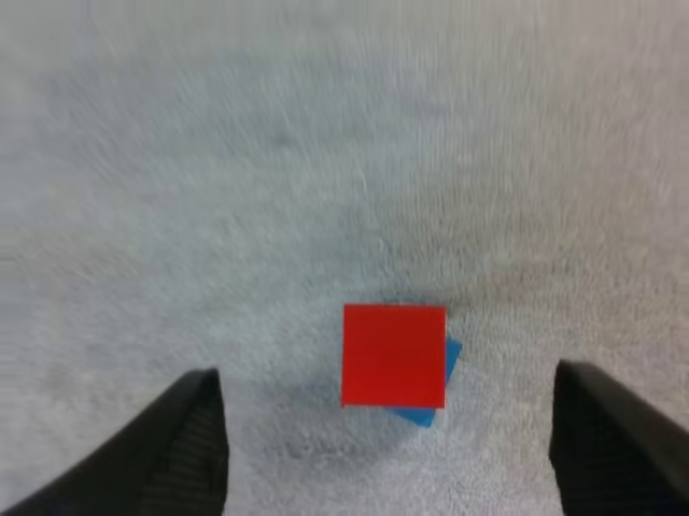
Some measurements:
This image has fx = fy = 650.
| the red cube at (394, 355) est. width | 4 cm. |
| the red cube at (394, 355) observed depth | 25 cm. |
